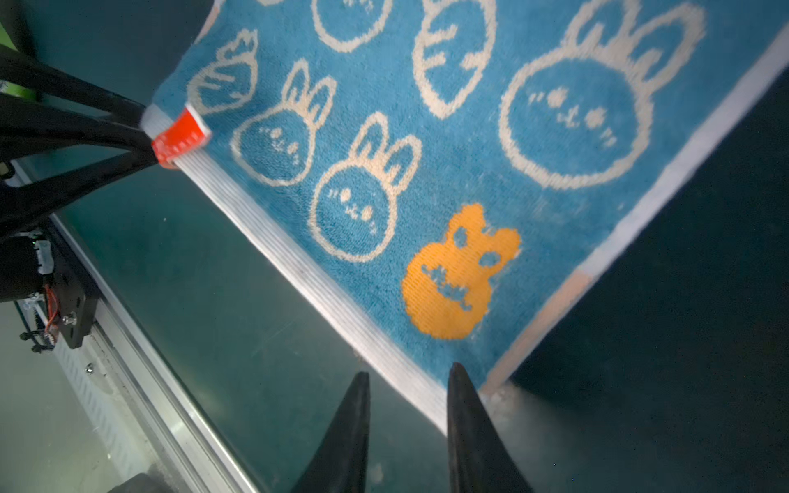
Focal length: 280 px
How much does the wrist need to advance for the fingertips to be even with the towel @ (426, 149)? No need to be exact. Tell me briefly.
Close to 0.06 metres.

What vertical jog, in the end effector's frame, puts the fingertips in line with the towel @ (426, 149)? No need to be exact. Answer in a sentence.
The gripper should go 0.06 metres up.

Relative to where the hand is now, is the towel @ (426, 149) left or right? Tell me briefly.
Right, no doubt.

